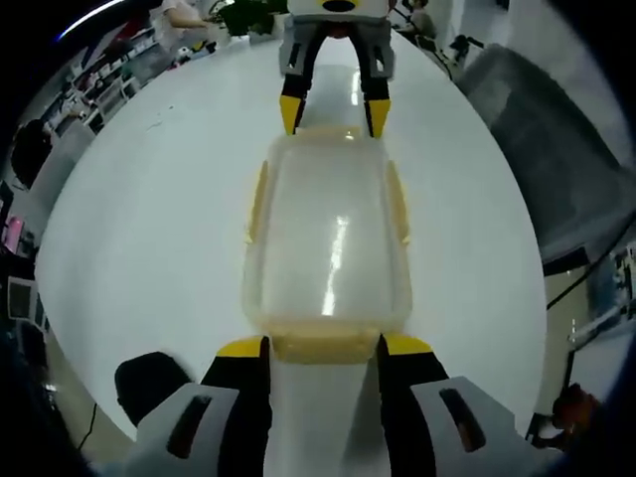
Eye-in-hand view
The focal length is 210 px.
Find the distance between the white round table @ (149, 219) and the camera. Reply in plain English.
The range from the camera to the white round table @ (149, 219) is 16.9 centimetres.
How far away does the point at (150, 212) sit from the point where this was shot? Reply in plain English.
Judging by eye, the point at (150, 212) is 17.3 centimetres from the camera.
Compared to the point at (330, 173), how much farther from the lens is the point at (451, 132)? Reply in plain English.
How much farther the point at (451, 132) is than the point at (330, 173) from the camera: 3.7 centimetres.
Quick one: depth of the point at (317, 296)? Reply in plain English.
From the viewpoint of this photo, the point at (317, 296) is 13.6 centimetres away.
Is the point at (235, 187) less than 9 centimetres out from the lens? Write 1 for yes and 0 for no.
0
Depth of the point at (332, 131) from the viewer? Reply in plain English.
In camera coordinates, the point at (332, 131) has a depth of 20.1 centimetres.
